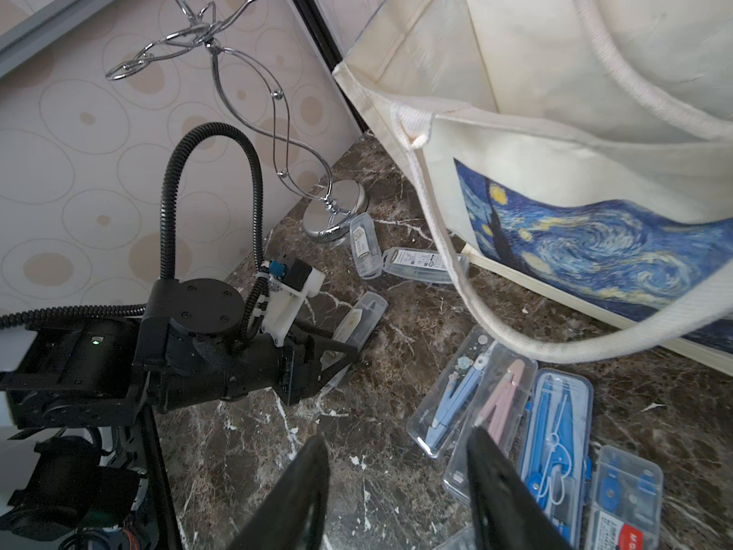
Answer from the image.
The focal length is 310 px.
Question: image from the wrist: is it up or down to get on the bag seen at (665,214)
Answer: In the gripper's camera frame, the direction toward the bag seen at (665,214) is up.

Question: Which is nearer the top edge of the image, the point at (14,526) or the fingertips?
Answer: The fingertips are closer to the top edge than the point at (14,526).

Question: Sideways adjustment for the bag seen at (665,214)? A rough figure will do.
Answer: Centering the tool tip on the bag seen at (665,214) calls for a sideways translation of 141 millimeters right.

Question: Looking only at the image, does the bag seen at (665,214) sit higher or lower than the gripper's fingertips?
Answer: The bag seen at (665,214) is higher in the image.

